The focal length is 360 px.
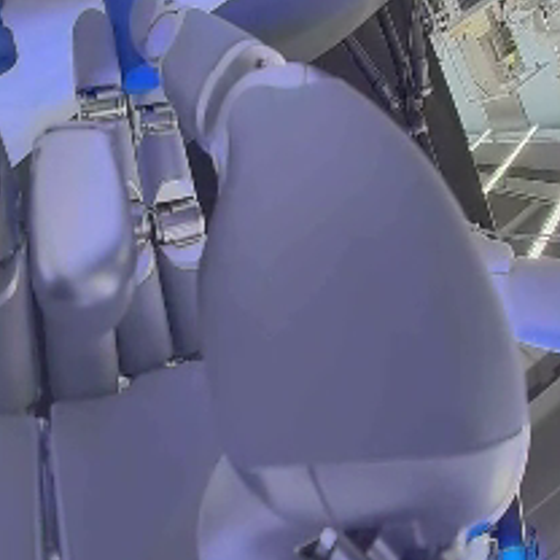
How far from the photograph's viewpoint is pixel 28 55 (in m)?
0.116

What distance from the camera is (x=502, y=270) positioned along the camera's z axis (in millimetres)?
415

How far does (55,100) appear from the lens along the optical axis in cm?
17.1

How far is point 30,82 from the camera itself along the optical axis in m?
0.135

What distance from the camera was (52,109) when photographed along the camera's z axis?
177 millimetres

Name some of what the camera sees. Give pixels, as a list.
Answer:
- blue peg [122, 17]

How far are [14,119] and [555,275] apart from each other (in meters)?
0.539

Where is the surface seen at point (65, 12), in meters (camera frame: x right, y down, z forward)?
(-0.085, -0.080, 0.108)

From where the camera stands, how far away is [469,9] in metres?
2.425

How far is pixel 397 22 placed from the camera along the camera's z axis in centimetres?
59.2

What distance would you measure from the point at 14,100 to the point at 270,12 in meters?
0.206

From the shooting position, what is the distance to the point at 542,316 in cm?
39.0

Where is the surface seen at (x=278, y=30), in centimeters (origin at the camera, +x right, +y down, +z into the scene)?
(0.2, -19.2, 31.8)

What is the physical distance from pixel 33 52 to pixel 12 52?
0.162 feet
